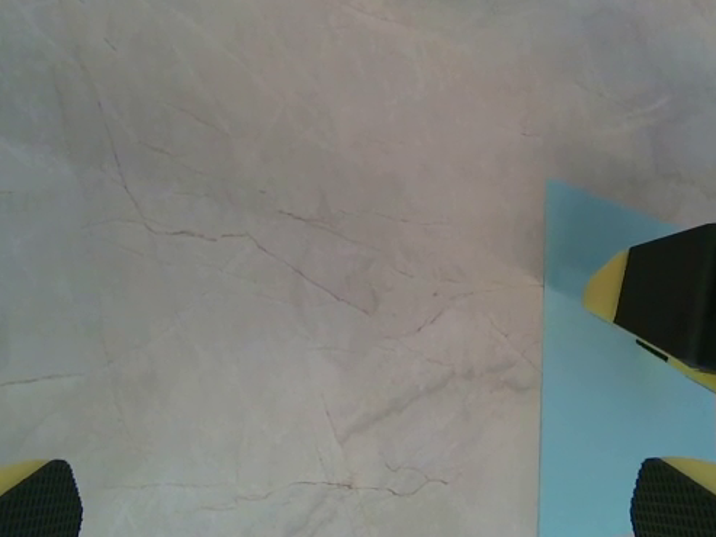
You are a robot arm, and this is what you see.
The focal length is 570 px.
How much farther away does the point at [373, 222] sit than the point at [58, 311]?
0.072 m
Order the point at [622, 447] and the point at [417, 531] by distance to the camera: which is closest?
the point at [417, 531]
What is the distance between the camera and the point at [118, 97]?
0.182 m
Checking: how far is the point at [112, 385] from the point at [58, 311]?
0.027 m
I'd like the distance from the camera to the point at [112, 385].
0.172 m
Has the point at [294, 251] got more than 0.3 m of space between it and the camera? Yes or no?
no
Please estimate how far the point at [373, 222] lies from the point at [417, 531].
0.129 m
